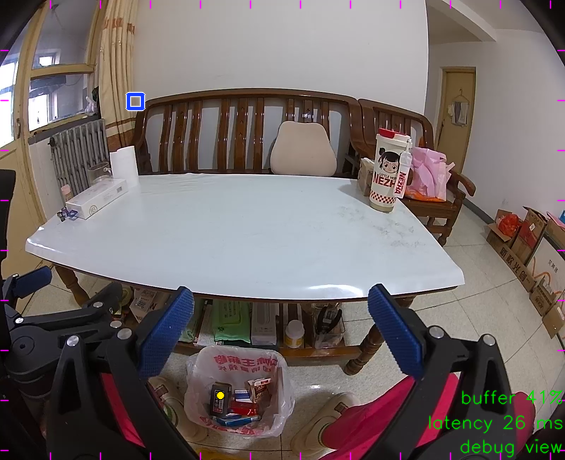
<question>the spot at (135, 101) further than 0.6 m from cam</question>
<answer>yes</answer>
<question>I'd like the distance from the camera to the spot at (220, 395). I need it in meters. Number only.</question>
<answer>0.44</answer>
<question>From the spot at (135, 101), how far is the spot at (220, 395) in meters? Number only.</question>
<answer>2.00</answer>
